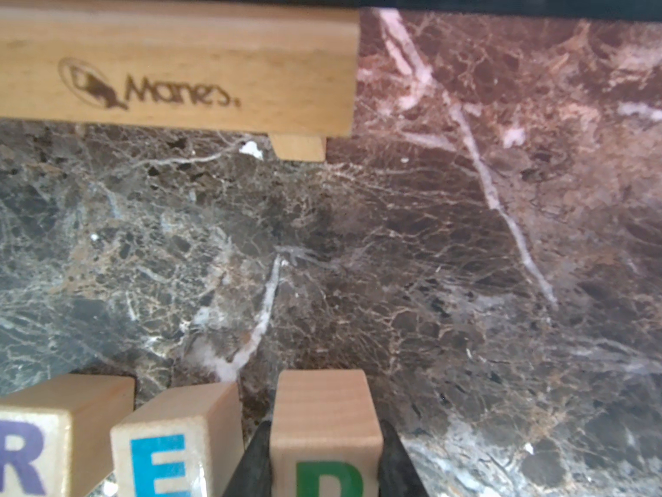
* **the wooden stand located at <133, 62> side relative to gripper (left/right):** left
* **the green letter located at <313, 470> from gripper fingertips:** 2 cm
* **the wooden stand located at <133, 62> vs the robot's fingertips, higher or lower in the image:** higher
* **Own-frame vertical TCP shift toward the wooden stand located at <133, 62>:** up
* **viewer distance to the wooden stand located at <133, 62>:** 6 cm
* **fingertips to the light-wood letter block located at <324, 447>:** 2 cm
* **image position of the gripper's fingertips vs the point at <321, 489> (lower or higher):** higher
